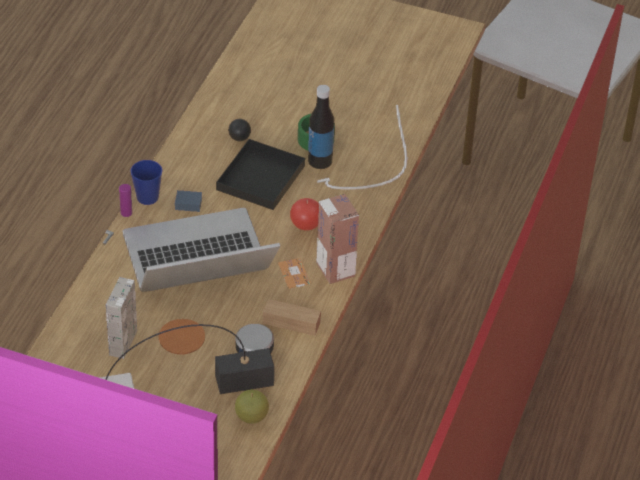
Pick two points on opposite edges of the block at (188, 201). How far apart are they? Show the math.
Actual span ≈ 6.2 cm
Opposite edges: (175, 200), (201, 202)
Apparent span = √((201 - 175)² + (202 - 200)²) = 26 px
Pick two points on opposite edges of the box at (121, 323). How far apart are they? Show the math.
Actual span ≈ 17.1 cm
Opposite edges: (119, 277), (123, 353)
Apparent span = √((123 - 119)² + (353 - 277)²) = 76 px
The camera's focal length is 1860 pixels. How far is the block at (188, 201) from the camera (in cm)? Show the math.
Distance from the camera = focal length × actual span / apparent span = 1860 × 6.2 / 26 = 443.5 cm
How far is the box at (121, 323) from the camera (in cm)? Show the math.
Distance from the camera = focal length × actual span / apparent span = 1860 × 17.1 / 76 = 418.5 cm
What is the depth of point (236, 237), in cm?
435.7
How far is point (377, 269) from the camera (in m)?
5.514
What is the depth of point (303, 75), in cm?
480.2
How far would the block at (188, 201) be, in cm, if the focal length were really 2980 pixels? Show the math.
Distance from the camera = focal length × actual span / apparent span = 2980 × 6.2 / 26 = 710.6 cm
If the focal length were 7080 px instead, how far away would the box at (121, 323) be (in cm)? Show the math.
Distance from the camera = focal length × actual span / apparent span = 7080 × 17.1 / 76 = 1593.0 cm
